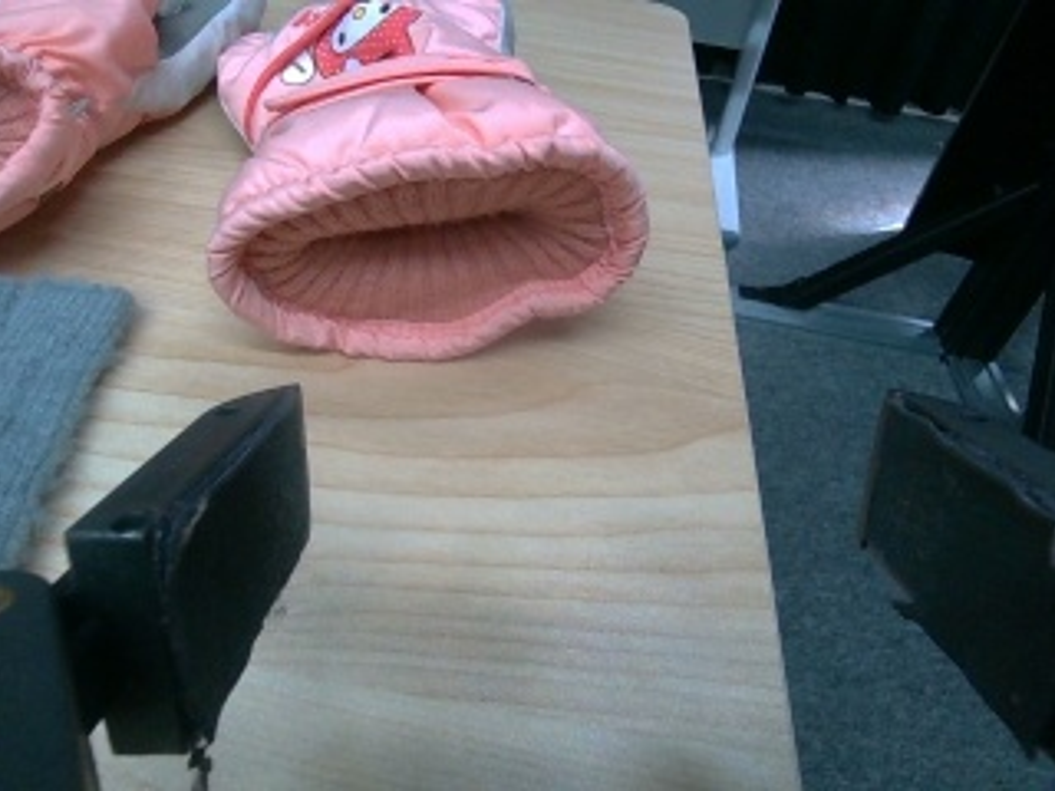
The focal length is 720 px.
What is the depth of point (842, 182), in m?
1.606
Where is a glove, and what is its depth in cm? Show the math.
Pixel: (433, 205)
Edge pixels: (235, 179), (637, 179)
Apparent span = 637 - 235 = 402 px
True span: about 8.6 cm
Depth = focal length * true span / apparent span = 720 * 8.6 / 402 = 15.4 cm
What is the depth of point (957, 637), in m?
0.077
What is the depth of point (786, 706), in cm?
12.7
